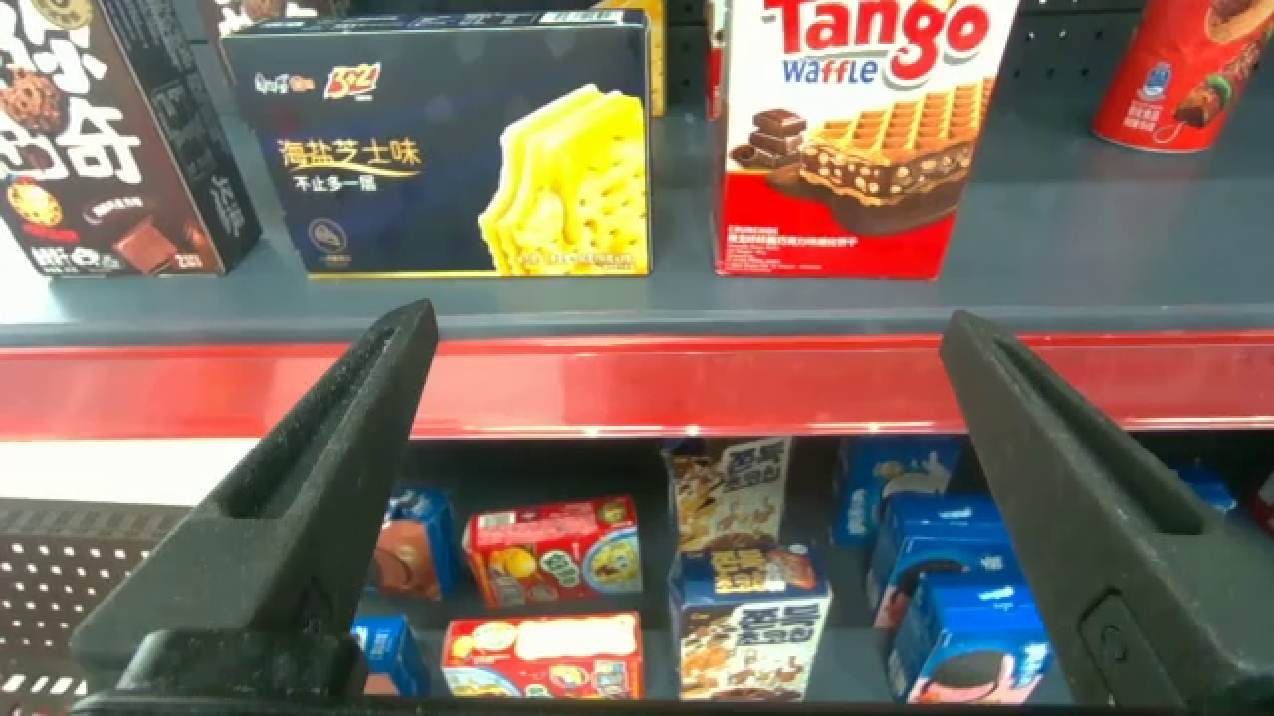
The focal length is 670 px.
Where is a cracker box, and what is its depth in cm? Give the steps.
Position in the image: (860, 76)
Edges: (723, 135), (976, 139)
Apparent size = √((976 - 723)² + (139 - 135)²) = 253 px
Real size ≈ 9.9 cm
Depth = focal length × real size / apparent size = 670 × 9.9 / 253 = 26.2 cm
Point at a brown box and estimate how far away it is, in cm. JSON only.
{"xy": [126, 205], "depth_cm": 28.9}
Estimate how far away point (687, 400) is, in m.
0.274
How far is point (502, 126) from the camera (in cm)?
26.1
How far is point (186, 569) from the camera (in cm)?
7.1
